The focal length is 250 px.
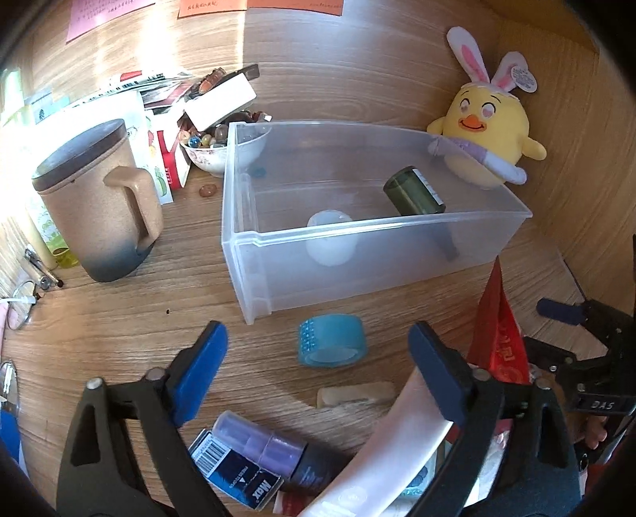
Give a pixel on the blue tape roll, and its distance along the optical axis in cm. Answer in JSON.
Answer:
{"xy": [332, 345], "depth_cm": 11.5}

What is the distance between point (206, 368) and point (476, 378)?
0.098 metres

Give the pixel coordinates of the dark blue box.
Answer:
(239, 475)

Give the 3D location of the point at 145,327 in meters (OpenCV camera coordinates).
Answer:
(-0.124, 0.051, 0.139)

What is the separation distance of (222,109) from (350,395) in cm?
27.3

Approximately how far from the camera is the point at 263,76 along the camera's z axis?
25.2cm

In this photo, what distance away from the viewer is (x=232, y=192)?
0.388ft

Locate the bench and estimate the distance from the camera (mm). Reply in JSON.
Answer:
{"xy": [119, 318], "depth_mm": 138}

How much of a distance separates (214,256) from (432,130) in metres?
0.402

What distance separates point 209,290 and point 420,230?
15.0 cm

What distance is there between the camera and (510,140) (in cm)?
23.8

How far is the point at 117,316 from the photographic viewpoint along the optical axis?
13.9cm

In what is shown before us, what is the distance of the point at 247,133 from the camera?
0.206m

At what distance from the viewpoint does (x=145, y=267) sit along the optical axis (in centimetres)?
17.3

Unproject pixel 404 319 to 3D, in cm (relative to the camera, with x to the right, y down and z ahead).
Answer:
(6.4, 4.6, 16.8)

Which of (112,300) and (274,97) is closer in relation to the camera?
(112,300)

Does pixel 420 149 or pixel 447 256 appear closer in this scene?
pixel 447 256

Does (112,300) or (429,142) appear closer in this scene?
(112,300)

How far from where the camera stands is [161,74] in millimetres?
140

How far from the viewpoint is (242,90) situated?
0.204 m
